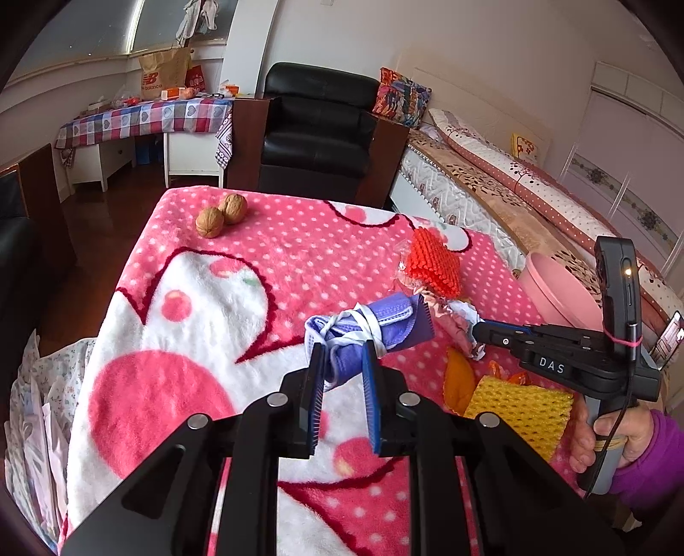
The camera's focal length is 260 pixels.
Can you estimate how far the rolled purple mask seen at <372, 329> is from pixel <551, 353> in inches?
Looks like 4.7 inches.
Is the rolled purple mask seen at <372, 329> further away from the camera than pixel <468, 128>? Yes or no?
no
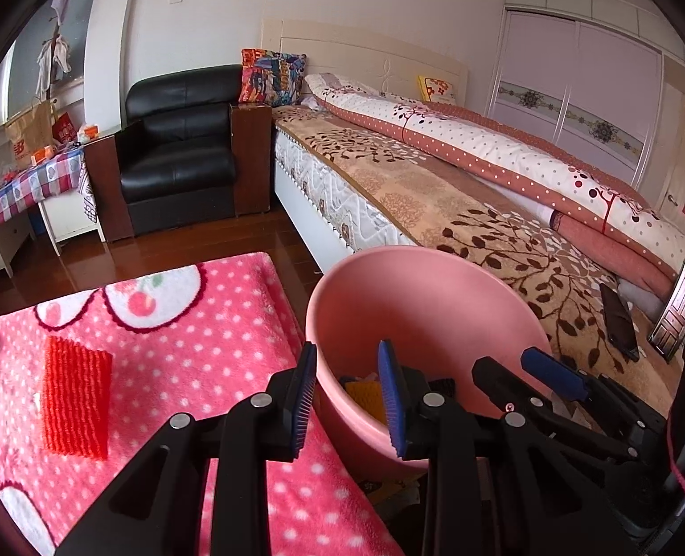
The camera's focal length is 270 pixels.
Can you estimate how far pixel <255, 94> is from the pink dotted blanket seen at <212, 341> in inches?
Looks like 59.8 inches.
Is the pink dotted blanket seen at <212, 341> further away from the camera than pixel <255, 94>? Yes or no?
no
